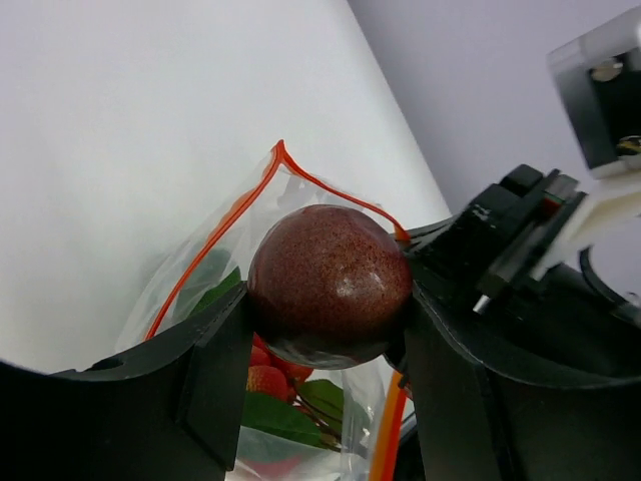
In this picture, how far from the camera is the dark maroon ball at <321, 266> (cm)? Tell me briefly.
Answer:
The estimated depth of the dark maroon ball at <321, 266> from the camera is 11.8 cm.
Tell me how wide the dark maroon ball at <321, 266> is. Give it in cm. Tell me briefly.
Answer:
The true width of the dark maroon ball at <321, 266> is 5.2 cm.
